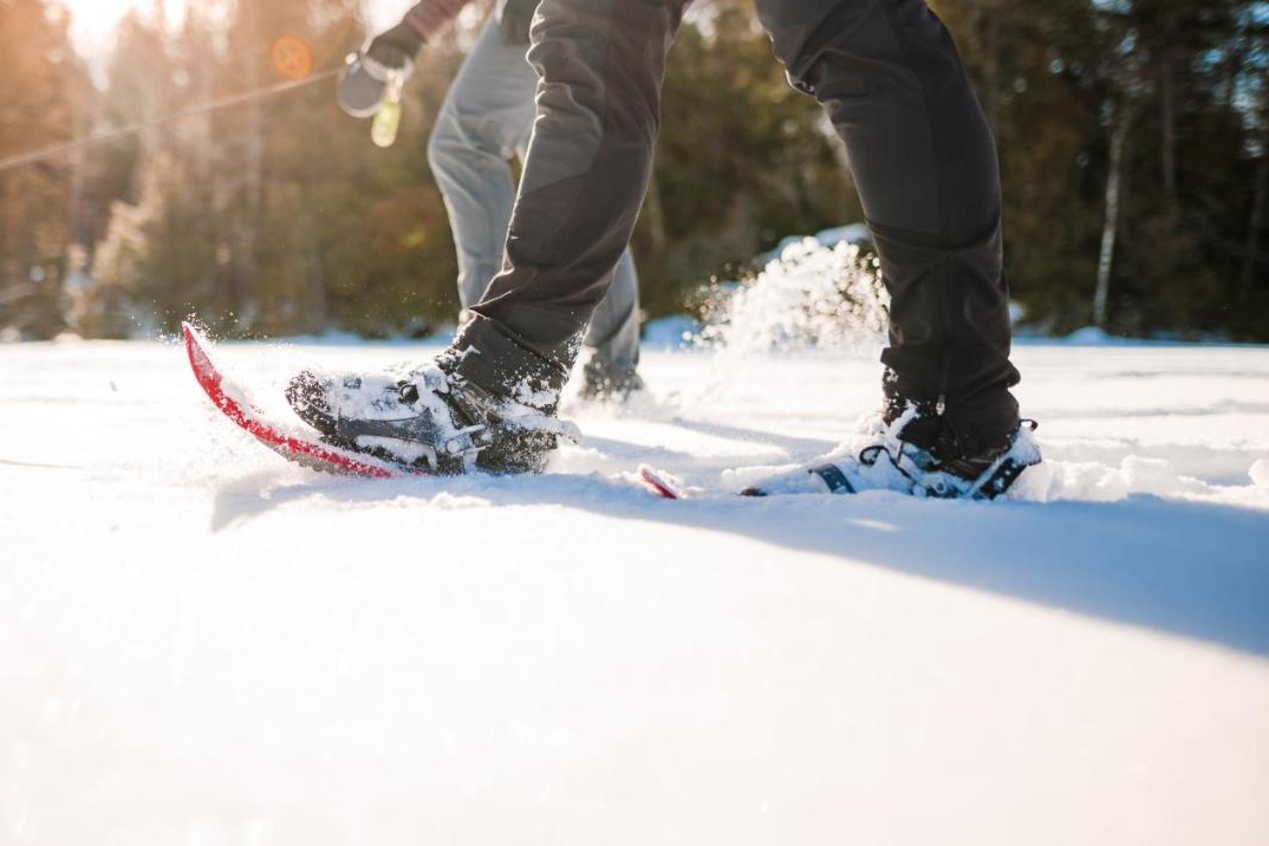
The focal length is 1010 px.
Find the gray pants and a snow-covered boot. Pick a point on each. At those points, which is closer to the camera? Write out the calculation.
Gray pants: at (489, 184), depth ≈ 194.4 cm
Snow-covered boot: at (911, 460), depth ≈ 107.0 cm
Compare the depths: 107.0 < 194.4
Closer: snow-covered boot
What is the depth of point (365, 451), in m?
1.183
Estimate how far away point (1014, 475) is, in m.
1.058
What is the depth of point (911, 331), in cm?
107.6
